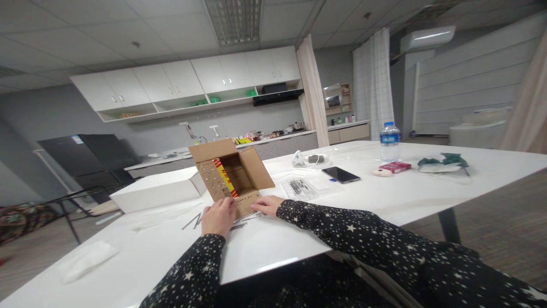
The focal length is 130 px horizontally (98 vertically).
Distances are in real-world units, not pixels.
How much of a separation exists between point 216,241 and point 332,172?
20.96 inches

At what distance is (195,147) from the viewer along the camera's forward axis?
460mm

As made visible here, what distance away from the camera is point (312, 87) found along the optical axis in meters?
2.06

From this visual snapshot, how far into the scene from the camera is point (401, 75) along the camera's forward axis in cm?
254.5

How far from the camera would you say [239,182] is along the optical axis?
2.053 ft

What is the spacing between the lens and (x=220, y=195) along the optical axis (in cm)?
45.2

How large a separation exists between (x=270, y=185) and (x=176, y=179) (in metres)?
0.50

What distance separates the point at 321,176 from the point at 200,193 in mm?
592

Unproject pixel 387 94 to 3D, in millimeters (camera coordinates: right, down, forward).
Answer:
(1959, -1395, 2310)

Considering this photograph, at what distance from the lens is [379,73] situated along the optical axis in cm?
219.7

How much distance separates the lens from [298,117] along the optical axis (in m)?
2.78

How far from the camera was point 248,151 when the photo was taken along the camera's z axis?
465mm

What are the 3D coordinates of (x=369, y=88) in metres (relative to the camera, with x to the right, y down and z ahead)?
(1.812, -1.696, 2.523)

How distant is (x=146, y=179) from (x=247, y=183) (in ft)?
1.83

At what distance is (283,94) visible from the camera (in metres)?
2.36

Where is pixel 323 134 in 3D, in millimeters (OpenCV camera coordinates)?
(855, -486, 2285)

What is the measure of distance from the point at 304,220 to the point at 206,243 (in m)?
0.23
